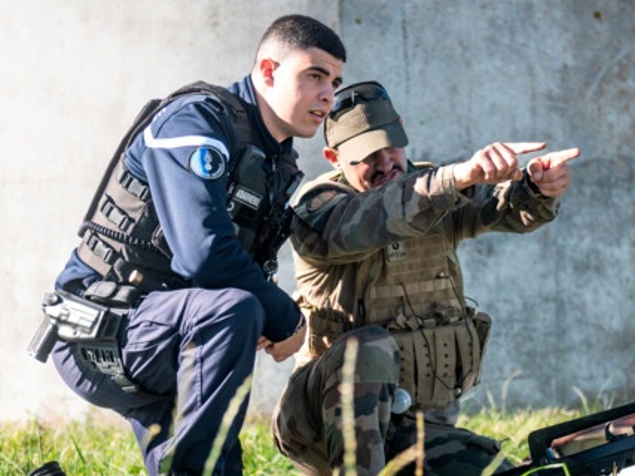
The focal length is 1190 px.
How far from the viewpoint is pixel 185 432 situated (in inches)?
119

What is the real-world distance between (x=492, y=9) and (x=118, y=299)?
10.4ft

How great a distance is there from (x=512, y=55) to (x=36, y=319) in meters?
2.68

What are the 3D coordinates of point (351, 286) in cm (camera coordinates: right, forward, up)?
(10, 351, -14)

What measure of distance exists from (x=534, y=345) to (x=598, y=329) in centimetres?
35

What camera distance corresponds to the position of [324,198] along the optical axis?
3.46 m

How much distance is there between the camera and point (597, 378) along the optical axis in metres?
5.84

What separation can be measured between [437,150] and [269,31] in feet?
7.61

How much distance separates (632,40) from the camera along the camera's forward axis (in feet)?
19.8

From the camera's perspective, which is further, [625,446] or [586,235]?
[586,235]

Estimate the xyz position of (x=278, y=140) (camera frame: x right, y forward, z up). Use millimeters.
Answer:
(-114, 3504, 287)

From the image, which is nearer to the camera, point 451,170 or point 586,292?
point 451,170

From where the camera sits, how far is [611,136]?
19.6ft

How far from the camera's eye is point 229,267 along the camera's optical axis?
3.11 metres

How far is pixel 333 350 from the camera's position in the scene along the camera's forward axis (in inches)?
128

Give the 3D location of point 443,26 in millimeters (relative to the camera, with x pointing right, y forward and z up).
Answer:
(614, 5758, 1029)

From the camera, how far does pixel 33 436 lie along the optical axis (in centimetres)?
513

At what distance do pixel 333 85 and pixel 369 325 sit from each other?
0.71m

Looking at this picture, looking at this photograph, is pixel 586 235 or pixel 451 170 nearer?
pixel 451 170

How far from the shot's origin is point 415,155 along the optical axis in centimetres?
569

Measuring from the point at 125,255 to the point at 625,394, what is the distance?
3.32m
